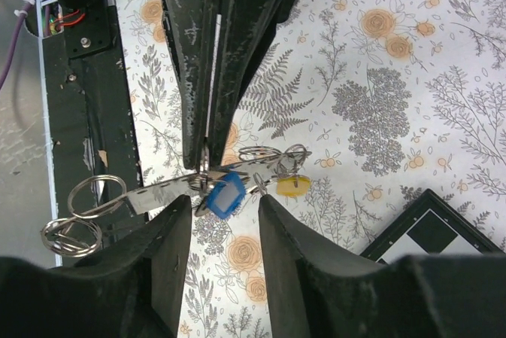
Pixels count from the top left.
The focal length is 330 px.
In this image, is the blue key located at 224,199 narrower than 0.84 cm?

no

